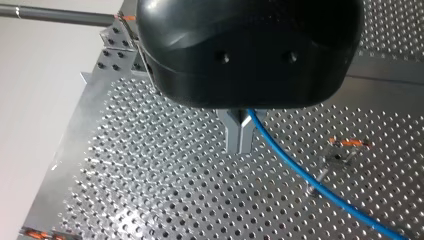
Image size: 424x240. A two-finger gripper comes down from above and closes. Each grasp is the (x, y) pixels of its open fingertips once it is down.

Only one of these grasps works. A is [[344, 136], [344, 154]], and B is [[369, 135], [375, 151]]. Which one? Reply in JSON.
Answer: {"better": "A", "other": "misses"}

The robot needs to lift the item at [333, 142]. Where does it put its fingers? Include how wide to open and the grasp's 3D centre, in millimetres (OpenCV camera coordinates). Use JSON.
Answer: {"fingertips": [[342, 136], [346, 152]], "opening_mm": 30, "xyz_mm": [200, 23, 471]}

